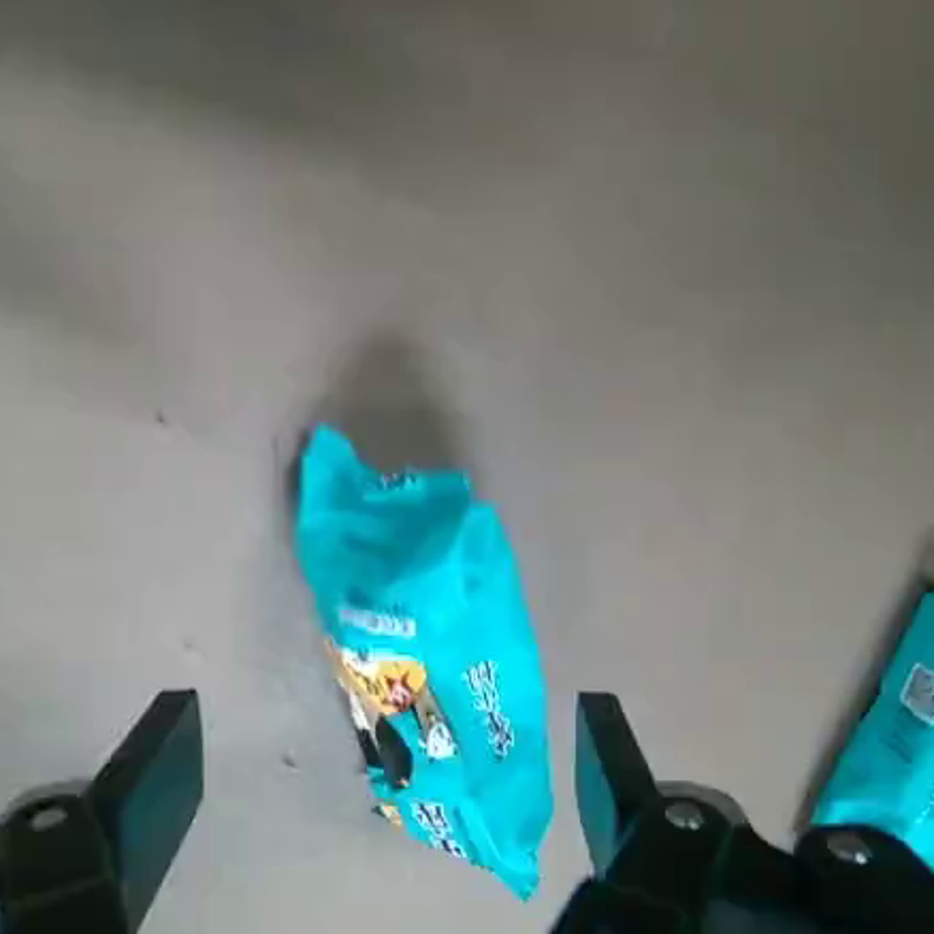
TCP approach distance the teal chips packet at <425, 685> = 35mm
